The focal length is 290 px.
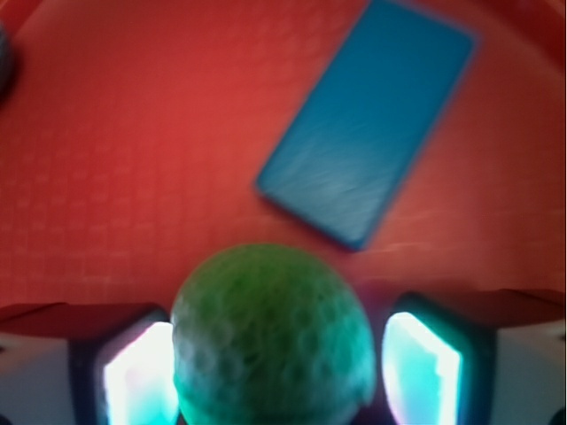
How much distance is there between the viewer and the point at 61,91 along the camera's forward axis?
10.3 cm

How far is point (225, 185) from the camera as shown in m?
0.093

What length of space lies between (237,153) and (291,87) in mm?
28

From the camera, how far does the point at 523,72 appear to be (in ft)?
0.274

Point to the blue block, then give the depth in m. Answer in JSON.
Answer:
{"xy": [368, 142], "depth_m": 0.083}

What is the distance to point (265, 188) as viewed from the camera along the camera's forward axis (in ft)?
0.278

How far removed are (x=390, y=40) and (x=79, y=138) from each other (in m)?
0.109

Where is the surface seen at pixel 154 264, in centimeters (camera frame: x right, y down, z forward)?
(-3.7, 1.5, 9.3)

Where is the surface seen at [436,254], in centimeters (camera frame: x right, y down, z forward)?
(4.8, 1.1, 8.2)

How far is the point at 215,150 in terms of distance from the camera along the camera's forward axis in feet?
0.310

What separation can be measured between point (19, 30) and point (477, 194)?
183mm

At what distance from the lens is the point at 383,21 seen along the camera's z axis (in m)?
0.086

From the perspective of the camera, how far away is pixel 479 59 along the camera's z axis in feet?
0.279

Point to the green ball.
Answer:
(273,341)

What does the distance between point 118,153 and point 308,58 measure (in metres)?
0.071

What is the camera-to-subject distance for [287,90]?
0.307 feet
